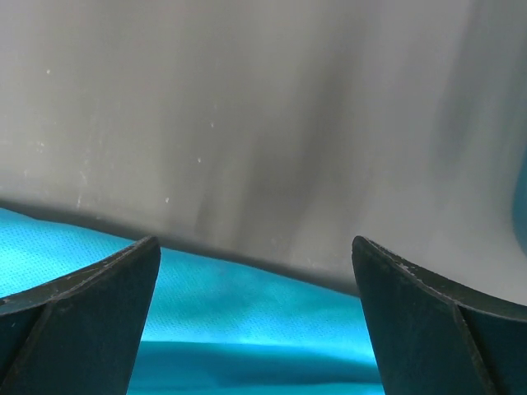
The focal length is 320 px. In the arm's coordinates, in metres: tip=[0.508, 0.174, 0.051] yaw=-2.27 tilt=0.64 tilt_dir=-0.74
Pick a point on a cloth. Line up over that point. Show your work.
Cloth: at (233, 328)
Going straight down, the gripper lands at: (254, 226)
Offset right in the image ≈ -0.011 m
Offset up in the image ≈ -0.048 m
Image right, in the arm's axes = (cos(yaw), sin(yaw)) = (cos(-2.27), sin(-2.27)) = (-0.644, -0.765)
Image up, in the arm's axes = (-sin(yaw), cos(yaw)) = (0.765, -0.644)
Move = offset right × image right + offset up × image up = -0.011 × (-0.644, -0.765) + (-0.048) × (0.765, -0.644) = (-0.030, 0.039) m
Goal = tip + move = (0.508, 0.174) + (-0.030, 0.039) = (0.478, 0.213) m
Distance to move = √((-0.030)² + 0.039²) = 0.049 m
Lined up before the move (within 0.02 m)? 0.049 ≥ 0.02, so no
